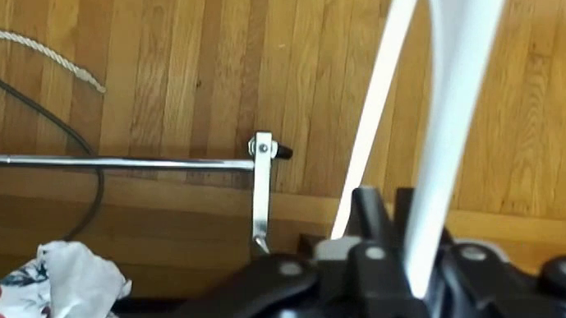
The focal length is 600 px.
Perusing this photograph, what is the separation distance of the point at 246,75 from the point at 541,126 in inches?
23.55

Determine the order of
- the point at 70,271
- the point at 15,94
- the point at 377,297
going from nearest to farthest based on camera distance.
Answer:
the point at 377,297 < the point at 70,271 < the point at 15,94

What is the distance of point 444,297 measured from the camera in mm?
127

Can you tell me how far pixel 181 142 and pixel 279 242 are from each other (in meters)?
0.26

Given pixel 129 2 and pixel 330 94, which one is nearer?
pixel 129 2

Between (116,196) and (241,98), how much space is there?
0.919ft

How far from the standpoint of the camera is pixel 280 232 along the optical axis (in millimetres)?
1115

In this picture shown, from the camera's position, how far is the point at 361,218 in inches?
5.89

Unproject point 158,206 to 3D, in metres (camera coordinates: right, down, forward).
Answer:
(-0.220, 0.085, 1.067)

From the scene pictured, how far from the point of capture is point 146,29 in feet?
3.40

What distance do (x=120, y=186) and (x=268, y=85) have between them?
317 mm

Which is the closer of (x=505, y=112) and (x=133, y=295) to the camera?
(x=133, y=295)

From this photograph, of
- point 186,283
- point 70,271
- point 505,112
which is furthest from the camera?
point 505,112

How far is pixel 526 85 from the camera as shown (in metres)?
1.19

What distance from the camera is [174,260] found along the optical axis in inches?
42.50

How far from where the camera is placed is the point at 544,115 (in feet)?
3.94

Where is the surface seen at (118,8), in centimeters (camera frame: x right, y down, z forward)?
(-28.0, -25.6, 102.5)

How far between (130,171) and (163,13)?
0.917 feet

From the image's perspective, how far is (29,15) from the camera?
1.00 m

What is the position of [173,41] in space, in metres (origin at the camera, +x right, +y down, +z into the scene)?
(-0.190, -0.204, 1.047)

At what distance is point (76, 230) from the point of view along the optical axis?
1.04 metres

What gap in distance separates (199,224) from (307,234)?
0.666ft

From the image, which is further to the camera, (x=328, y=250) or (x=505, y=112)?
(x=505, y=112)
